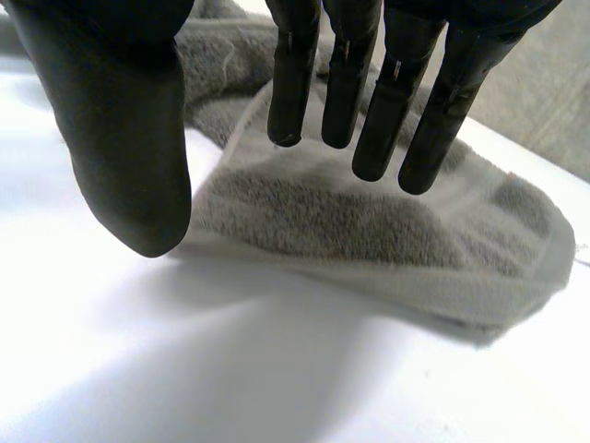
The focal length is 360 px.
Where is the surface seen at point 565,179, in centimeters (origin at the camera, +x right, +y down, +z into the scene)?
(42.3, -6.0, 55.6)

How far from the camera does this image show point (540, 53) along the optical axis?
587mm

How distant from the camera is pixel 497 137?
0.623 m

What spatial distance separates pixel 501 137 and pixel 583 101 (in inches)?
4.65

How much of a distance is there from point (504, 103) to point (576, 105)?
0.341ft

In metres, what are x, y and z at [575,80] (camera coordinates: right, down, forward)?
(0.442, -0.214, 0.560)

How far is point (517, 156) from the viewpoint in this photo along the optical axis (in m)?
0.576

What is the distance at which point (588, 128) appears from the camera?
55.8 centimetres

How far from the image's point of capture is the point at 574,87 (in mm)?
562

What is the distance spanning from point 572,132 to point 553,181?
0.343ft

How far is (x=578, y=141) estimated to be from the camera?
1.867ft

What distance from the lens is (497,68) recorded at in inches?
24.91

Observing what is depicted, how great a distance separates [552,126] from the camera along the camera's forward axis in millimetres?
590

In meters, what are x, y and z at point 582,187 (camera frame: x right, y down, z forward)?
(0.441, -0.047, 0.547)

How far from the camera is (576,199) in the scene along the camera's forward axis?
51.3 centimetres
